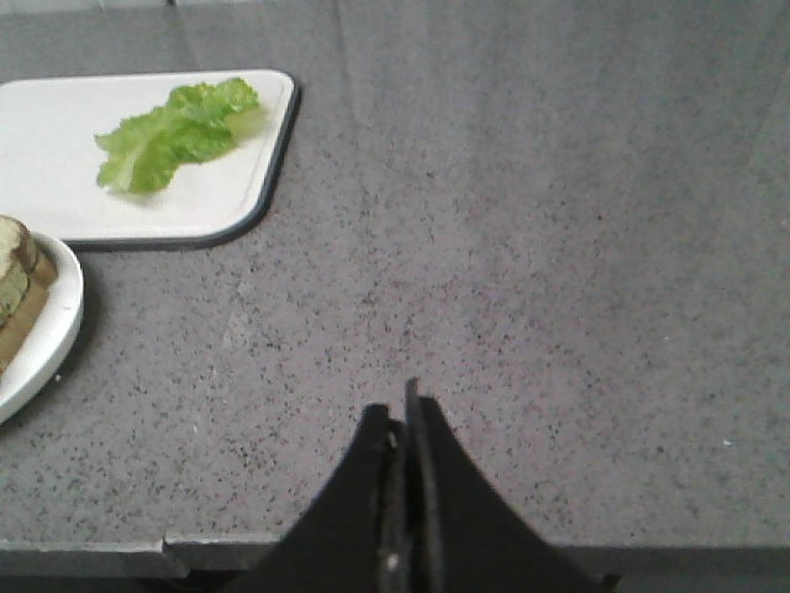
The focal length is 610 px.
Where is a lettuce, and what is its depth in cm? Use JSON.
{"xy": [204, 117], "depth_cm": 47.5}
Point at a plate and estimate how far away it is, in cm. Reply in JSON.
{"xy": [47, 342], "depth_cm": 35.6}
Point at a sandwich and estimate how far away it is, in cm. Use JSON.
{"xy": [29, 272], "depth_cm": 37.4}
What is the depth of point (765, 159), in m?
0.438
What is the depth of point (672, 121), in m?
0.480
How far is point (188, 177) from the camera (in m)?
0.464
